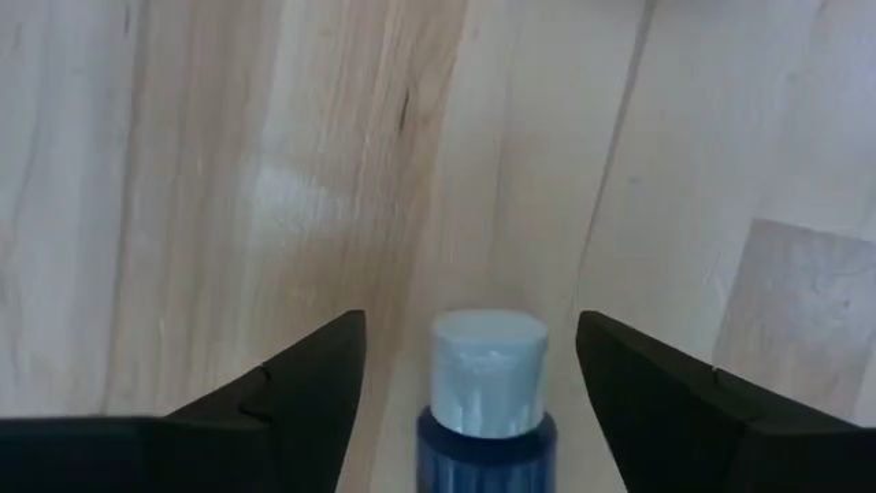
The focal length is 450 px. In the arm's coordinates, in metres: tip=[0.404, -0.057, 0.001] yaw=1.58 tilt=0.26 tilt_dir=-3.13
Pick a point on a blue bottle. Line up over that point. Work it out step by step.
Blue bottle: pixel (483, 396)
Where the gripper would land: (481, 328)
Offset right in the image ≈ -0.001 m
Offset up in the image ≈ -0.009 m
Image right, in the arm's axes = (cos(yaw), sin(yaw)) = (cos(1.58), sin(1.58)) = (-0.009, 1.000)
Image up, in the arm's axes = (-sin(yaw), cos(yaw)) = (-1.000, -0.009)
Move = offset right × image right + offset up × image up = -0.001 × (-0.009, 1.000) + (-0.009) × (-1.000, -0.009) = (0.009, -0.001) m
New position = tip + move = (0.404, -0.057) + (0.009, -0.001) = (0.413, -0.058) m
Distance to move = √(0.009² + (-0.001)²) = 0.009 m
Lined up before the move (within 0.02 m)? 0.009 < 0.02, so yes
